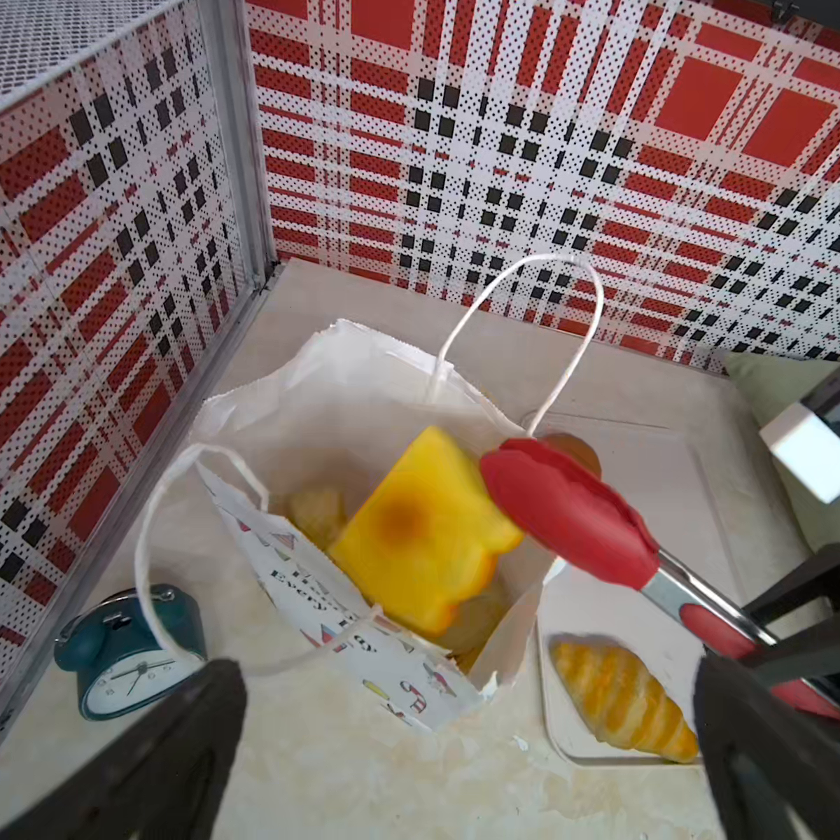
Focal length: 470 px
> How far does the square yellow toast located at 427,538 sit to either side of the jaws? In centimeters, please.
left by 2.0 centimeters
> Project the fingertip-to-square yellow toast located at 427,538 vector onto the approach axis: how long is it?
[1] 6.9 centimeters
[2] 12.8 centimeters
[3] 44.5 centimeters
[4] 23.9 centimeters
2
